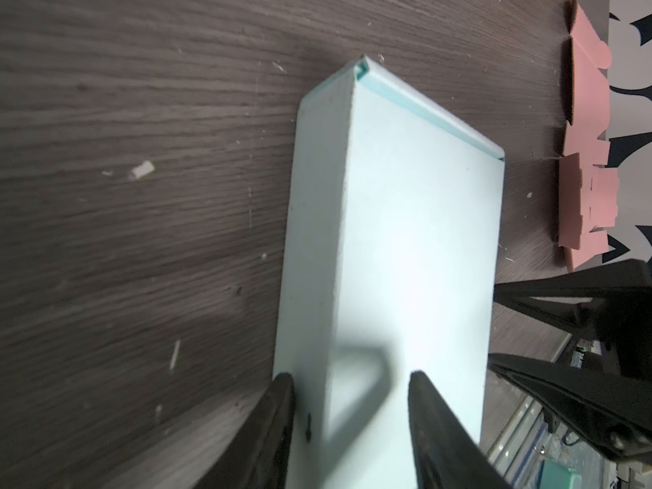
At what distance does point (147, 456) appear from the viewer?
0.10m

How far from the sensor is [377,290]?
91 mm

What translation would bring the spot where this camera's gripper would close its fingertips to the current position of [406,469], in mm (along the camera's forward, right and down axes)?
(7, 23, 31)

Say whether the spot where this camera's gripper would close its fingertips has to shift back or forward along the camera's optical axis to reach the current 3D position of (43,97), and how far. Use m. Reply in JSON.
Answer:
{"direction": "back", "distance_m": 0.020}

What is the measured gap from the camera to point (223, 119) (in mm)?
100

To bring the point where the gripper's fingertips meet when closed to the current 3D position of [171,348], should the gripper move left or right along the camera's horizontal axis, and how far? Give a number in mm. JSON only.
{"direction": "left", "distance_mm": 59}

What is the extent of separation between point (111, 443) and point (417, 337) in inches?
4.07

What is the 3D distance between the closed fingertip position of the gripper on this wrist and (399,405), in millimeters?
22

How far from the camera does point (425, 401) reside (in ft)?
0.25

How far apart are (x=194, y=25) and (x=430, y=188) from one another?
0.10 metres

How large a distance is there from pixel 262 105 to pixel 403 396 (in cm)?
11.6

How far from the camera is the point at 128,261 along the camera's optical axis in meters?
0.09

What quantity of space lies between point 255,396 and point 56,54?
0.12m

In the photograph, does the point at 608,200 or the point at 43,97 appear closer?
the point at 43,97

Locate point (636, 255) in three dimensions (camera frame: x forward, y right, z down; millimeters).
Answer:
(497, 624, 21)

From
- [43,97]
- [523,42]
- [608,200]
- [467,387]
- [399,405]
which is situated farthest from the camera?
[608,200]

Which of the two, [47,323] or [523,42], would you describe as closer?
[47,323]

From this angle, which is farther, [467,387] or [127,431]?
[467,387]

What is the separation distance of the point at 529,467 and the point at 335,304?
388 mm

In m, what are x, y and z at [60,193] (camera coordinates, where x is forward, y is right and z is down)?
(0.080, -0.071, -0.013)

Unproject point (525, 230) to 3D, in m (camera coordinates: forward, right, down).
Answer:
(0.264, 0.205, -0.014)

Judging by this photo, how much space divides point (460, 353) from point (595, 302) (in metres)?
0.12

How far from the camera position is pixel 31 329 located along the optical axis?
0.262ft

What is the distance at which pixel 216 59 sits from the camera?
0.10 m

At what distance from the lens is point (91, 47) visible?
8.0 centimetres

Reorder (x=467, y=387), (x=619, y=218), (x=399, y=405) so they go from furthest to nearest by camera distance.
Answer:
(x=619, y=218) → (x=467, y=387) → (x=399, y=405)

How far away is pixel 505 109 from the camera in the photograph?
0.22 meters
